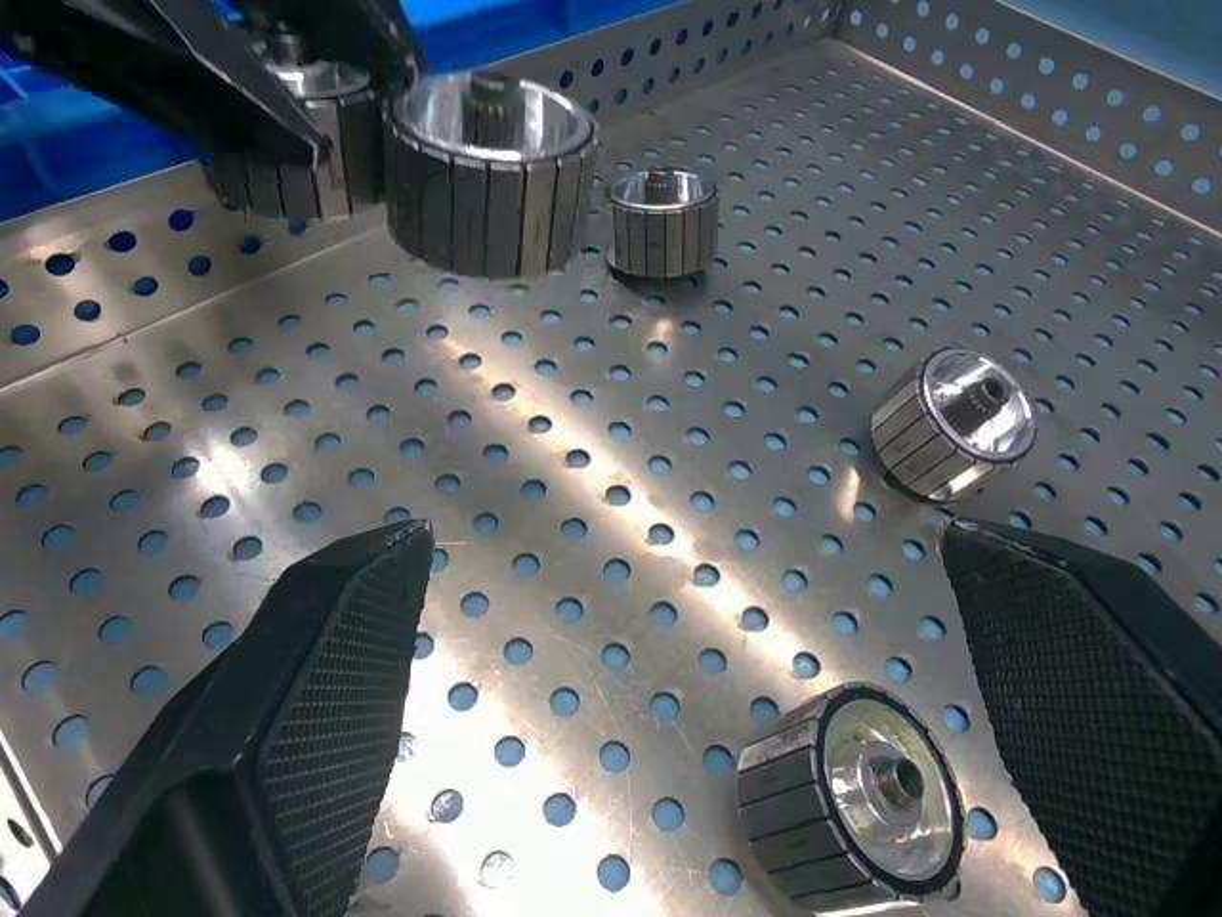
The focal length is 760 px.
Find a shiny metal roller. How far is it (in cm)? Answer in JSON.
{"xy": [663, 209], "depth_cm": 25.4}
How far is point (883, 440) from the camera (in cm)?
22.7
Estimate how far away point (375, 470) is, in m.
0.21
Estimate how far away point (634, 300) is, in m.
0.26
